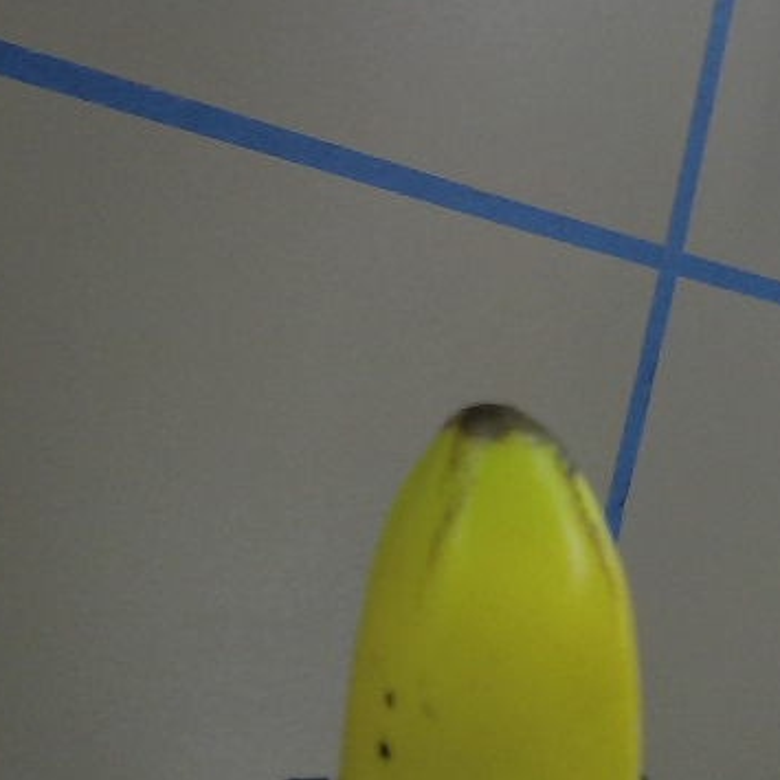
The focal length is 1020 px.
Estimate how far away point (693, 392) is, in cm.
43.2
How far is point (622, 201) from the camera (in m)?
0.407
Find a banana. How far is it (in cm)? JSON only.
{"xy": [495, 671], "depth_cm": 11.0}
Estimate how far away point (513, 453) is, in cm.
12.1
